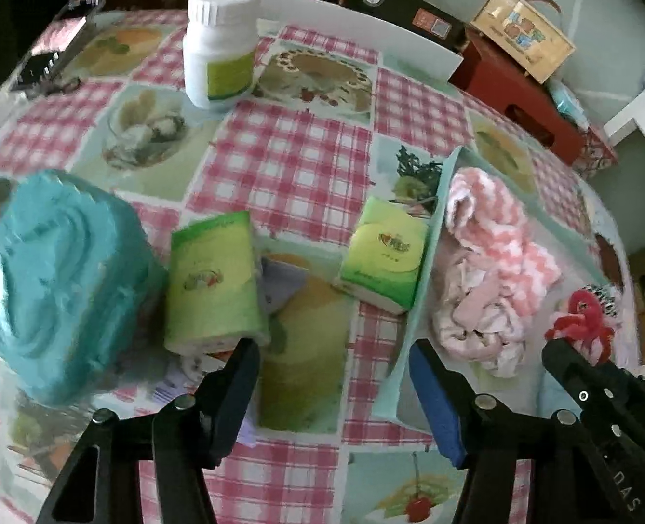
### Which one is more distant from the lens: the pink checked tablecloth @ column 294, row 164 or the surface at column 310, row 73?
The surface at column 310, row 73

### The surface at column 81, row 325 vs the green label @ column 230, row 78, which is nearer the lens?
The surface at column 81, row 325

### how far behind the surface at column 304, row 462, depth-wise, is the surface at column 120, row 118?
4.5 centimeters

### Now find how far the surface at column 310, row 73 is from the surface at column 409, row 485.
36.6 centimeters

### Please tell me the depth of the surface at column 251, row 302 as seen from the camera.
12.2 centimeters

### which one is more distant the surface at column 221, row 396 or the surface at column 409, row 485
The surface at column 409, row 485

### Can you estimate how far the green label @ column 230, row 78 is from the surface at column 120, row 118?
10.3 centimeters

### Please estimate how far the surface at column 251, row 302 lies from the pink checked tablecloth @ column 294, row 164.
12.7 centimeters

